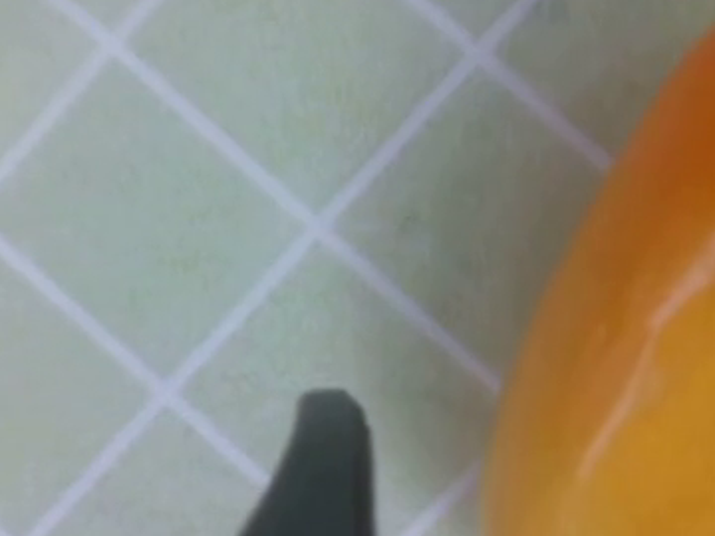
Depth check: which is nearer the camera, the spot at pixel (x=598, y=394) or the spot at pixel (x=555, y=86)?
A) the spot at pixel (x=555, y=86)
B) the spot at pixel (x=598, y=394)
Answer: B
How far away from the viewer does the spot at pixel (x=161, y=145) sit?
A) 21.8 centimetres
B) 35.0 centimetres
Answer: A
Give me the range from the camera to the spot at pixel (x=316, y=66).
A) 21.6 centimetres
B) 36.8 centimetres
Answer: A
